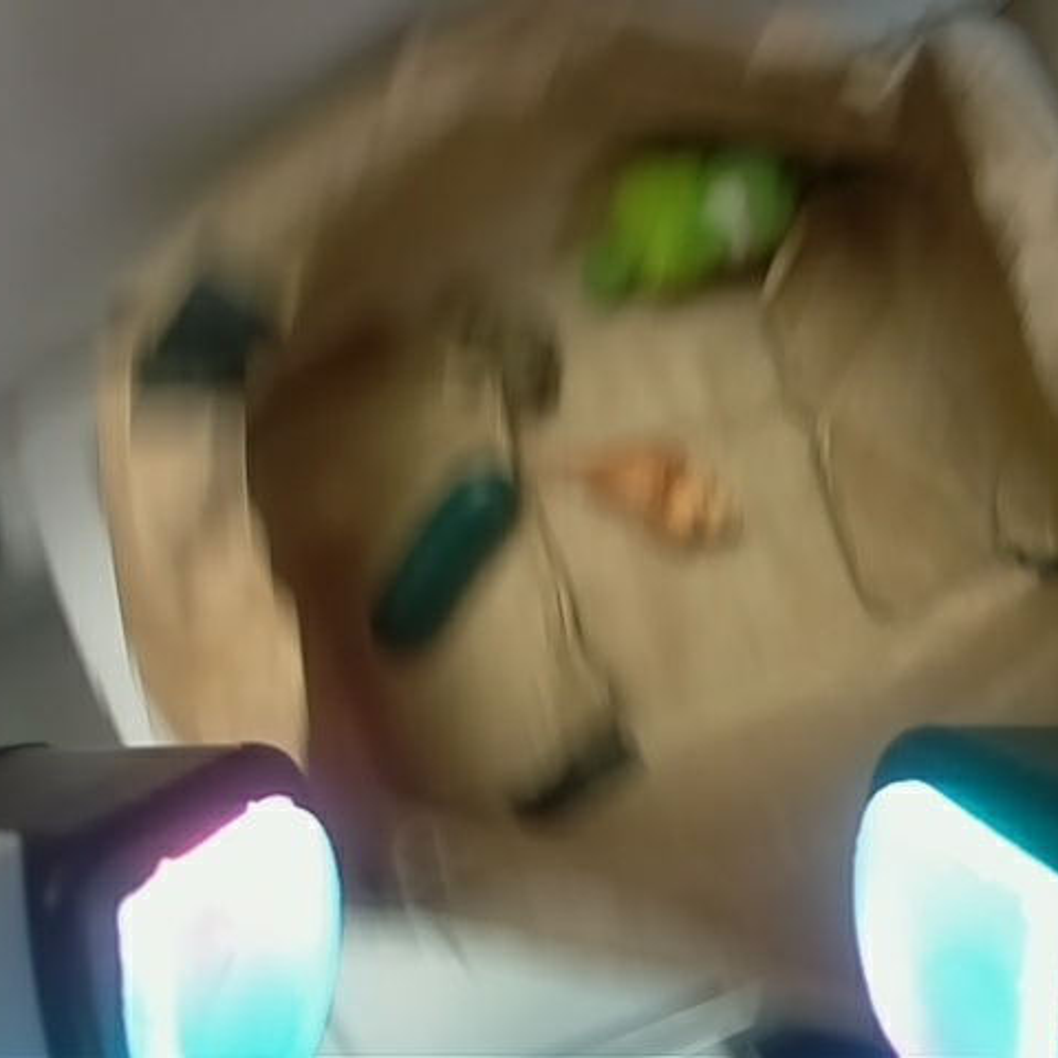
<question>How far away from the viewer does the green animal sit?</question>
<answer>22.5cm</answer>
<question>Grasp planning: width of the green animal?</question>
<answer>4.3cm</answer>
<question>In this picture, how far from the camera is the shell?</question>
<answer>23.5cm</answer>
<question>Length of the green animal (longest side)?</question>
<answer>6.3cm</answer>
